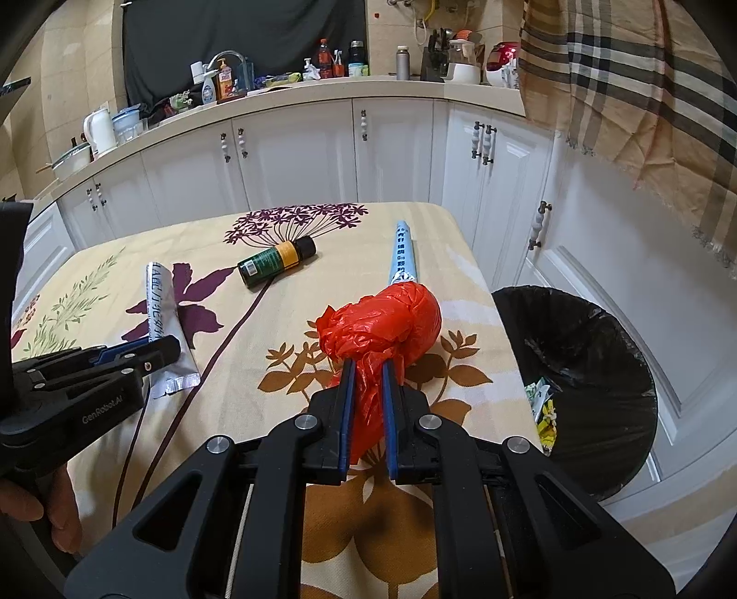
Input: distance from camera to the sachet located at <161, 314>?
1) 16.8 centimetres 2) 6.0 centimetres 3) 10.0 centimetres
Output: 1
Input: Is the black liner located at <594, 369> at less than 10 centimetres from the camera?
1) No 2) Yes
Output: 1
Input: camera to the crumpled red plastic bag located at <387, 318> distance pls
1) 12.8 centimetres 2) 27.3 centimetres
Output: 1
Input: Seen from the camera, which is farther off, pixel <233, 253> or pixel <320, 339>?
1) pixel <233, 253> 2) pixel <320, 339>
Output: 1
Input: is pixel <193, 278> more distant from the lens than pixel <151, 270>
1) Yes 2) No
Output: 1
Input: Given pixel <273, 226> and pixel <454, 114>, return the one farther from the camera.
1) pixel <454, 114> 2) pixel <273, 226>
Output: 1
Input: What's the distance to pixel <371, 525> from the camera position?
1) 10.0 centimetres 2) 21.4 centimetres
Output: 1
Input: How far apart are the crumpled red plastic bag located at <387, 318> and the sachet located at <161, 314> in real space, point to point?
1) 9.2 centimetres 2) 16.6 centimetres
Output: 2
